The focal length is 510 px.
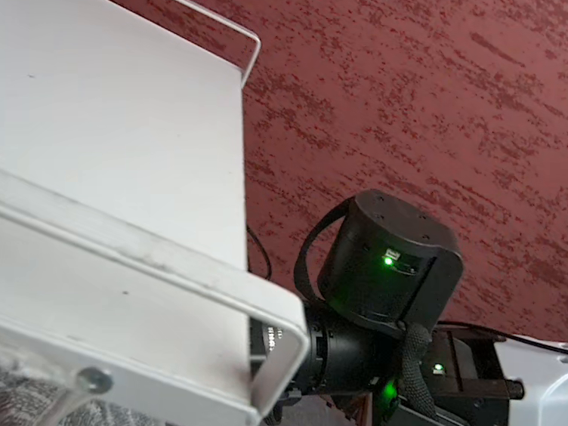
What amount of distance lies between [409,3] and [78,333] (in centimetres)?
55.1

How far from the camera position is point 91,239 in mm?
107

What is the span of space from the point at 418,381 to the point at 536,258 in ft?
1.30

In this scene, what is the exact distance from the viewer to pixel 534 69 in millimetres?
569

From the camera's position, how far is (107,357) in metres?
0.11

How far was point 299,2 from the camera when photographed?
0.60m

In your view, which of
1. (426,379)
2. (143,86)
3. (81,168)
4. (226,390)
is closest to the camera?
(226,390)

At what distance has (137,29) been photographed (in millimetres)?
323

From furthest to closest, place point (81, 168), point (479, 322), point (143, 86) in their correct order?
point (479, 322)
point (143, 86)
point (81, 168)

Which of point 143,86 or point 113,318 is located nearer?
point 113,318

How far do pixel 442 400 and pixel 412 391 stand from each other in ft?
0.06

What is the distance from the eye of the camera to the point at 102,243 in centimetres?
10.7

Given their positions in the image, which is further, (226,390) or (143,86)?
(143,86)

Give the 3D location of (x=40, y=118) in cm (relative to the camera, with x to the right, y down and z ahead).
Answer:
(-8.6, -3.0, 17.2)

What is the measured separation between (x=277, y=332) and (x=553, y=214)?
0.56 metres

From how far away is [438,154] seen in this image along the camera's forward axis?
2.022 ft

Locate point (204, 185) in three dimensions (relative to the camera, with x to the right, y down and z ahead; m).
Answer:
(-0.031, -0.009, 0.190)

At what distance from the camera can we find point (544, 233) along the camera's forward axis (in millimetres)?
616

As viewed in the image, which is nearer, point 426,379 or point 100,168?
point 100,168

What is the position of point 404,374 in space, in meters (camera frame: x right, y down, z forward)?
(0.068, 0.088, 0.298)

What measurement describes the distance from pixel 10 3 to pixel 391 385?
28.9cm

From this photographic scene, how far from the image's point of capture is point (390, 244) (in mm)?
282

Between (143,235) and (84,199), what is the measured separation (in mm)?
39
